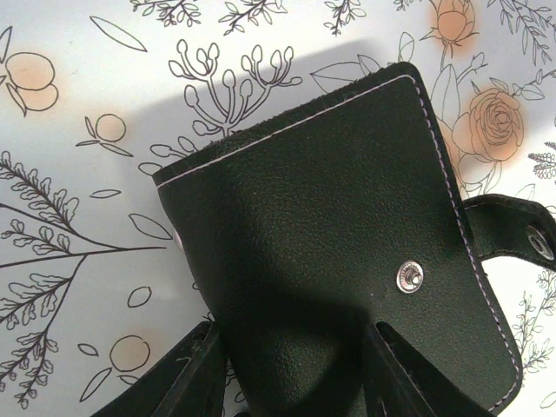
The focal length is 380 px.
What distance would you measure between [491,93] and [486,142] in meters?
0.018

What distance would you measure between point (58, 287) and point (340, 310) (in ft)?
0.218

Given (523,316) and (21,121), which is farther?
(523,316)

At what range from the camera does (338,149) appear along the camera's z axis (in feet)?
0.295

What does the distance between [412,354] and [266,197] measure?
44 mm

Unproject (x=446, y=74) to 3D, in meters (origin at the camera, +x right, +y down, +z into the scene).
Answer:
(0.057, -0.045, 0.125)

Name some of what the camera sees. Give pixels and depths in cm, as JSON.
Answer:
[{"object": "card holder", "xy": [327, 200], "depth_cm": 9.0}]

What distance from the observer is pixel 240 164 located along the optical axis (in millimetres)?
83

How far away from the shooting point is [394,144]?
0.095 meters

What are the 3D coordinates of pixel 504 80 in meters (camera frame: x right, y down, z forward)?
(0.082, -0.047, 0.133)

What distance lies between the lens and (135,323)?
9.3cm

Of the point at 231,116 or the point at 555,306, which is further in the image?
the point at 555,306

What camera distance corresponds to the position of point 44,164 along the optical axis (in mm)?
87

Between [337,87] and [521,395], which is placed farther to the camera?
[521,395]

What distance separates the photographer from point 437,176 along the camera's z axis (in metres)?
0.100

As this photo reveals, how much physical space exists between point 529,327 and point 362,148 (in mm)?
103

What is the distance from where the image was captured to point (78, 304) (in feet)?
0.292

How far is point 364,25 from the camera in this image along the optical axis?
115 mm
